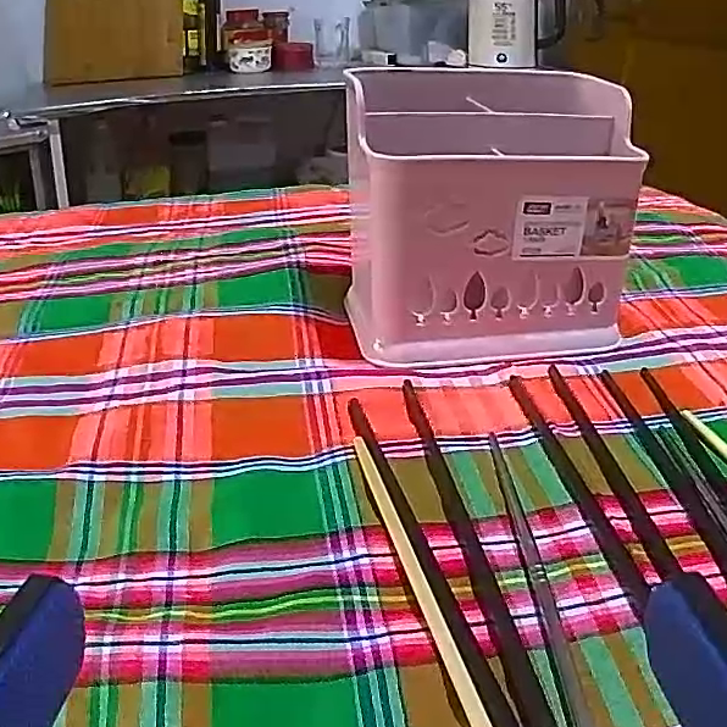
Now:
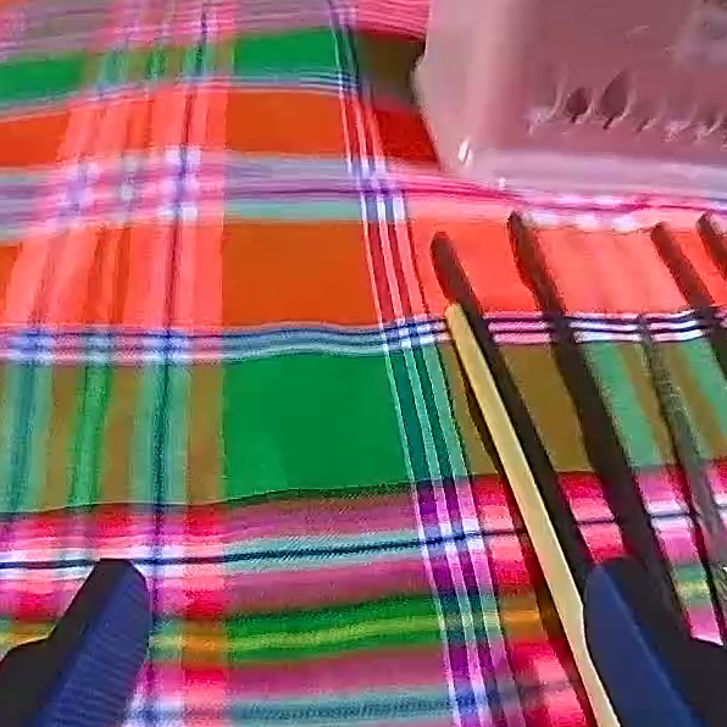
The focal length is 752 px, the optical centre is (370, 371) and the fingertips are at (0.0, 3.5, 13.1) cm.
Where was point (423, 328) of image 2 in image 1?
[339, 453]
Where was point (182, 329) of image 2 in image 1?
[186, 462]
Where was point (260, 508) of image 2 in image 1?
[233, 549]
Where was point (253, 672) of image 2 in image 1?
[226, 627]
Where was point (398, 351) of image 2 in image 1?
[323, 467]
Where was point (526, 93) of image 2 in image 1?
[406, 301]
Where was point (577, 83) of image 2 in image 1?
[445, 289]
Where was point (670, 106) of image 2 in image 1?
[518, 293]
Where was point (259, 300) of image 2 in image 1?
[235, 444]
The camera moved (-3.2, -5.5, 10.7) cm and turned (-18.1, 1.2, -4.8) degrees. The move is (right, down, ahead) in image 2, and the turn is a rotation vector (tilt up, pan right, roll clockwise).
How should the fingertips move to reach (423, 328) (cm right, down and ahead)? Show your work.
Same point in image 1: (339, 453)
Lens distortion: small
Corrected for the turn = (339, 453) rotated by (18.1, -1.2, 4.8) degrees = (326, 209)
Parallax in y = 209 - 328 = -119 px
Pixels from centre = 209 - 371 = -162 px
Depth = (focal length · move down - pixels from centre · move ahead) / parallax = (752 · (-5.5) - (-162) · 10.7) / (-119) = (-4136 - (-1733.4)) / (-119) = -2402.6 / (-119) = 20.2 cm
Right of the camera = (x - centre x) · depth / focal length = (423 - 370) · 20.2 / 752 = 1.4 cm
Down from the camera = (y - centre y) · depth / focal length = (328 - 371) · 20.2 / 752 = -1.2 cm
From the fingertips = (right, down, depth) - fingertips = (1.4, -1.2, 20.2) - (0.0, 3.5, 13.1) = (1.4, -4.7, 7.1) cm
Between the fingers? no
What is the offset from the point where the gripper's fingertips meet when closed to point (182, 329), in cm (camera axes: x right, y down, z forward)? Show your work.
Same point in image 1: (186, 462)
Lens distortion: small
Corrected for the turn = (186, 462) rotated by (18.1, -1.2, 4.8) degrees = (169, 205)
Parallax in y = 205 - 329 = -124 px
Pixels from centre = 205 - 371 = -166 px
Depth = (focal length · move down - pixels from centre · move ahead) / parallax = (752 · (-5.5) - (-166) · 10.7) / (-124) = (-4136 - (-1776.2)) / (-124) = -2359.8 / (-124) = 19.0 cm
Right of the camera ≈ -4.9 cm
Down from the camera ≈ -1.1 cm
From the fingertips = (right, down, depth) - fingertips = (-4.9, -1.1, 19.0) - (0.0, 3.5, 13.1) = (-4.9, -4.6, 5.9) cm
Between the fingers? no
